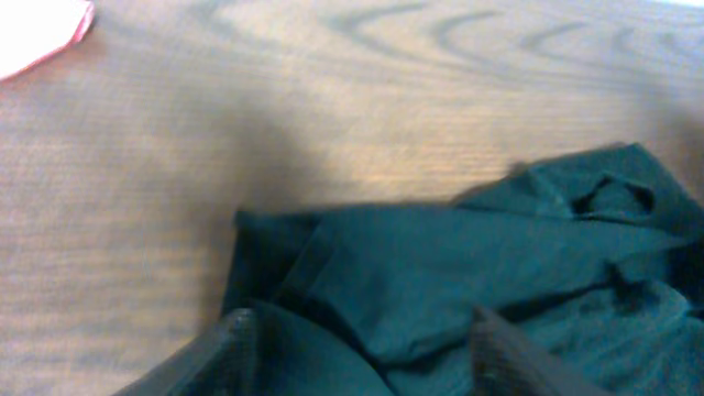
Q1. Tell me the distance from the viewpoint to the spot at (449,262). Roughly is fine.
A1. 24 cm

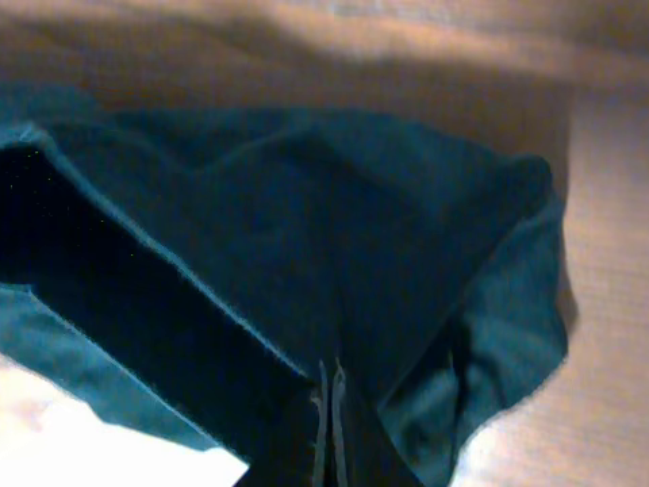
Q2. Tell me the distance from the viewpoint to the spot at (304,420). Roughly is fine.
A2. 7 cm

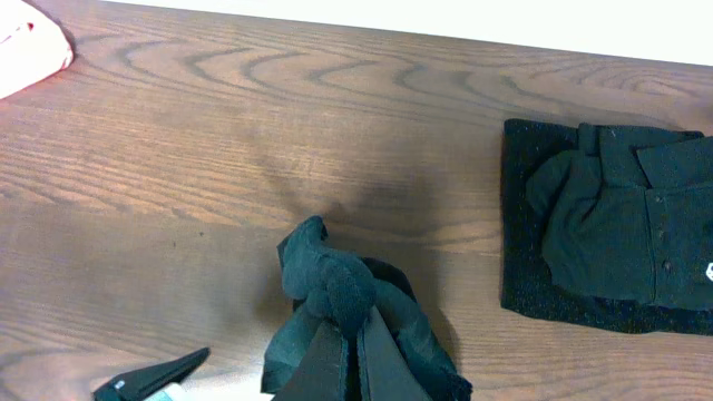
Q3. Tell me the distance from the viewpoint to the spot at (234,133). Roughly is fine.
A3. 53 cm

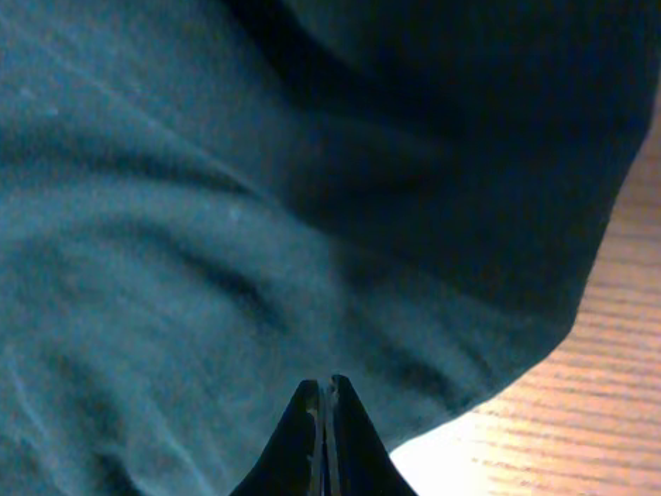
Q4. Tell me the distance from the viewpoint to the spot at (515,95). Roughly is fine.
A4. 10 cm

